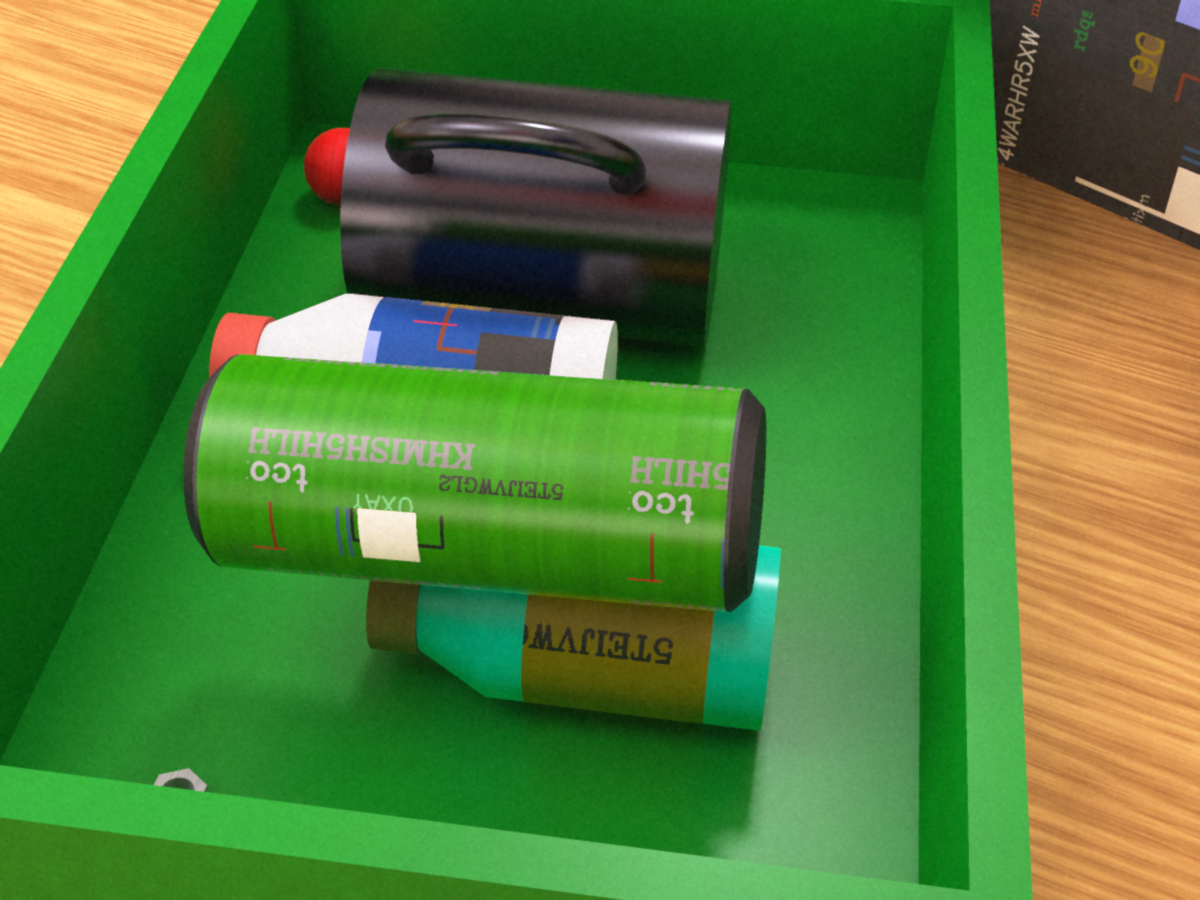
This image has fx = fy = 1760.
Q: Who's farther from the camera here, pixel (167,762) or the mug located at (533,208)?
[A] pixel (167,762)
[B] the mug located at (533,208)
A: [B]
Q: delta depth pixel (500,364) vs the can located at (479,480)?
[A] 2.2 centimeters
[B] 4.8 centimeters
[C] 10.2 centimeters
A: [C]
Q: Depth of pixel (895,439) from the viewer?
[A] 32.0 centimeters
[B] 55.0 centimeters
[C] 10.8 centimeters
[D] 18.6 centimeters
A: [B]
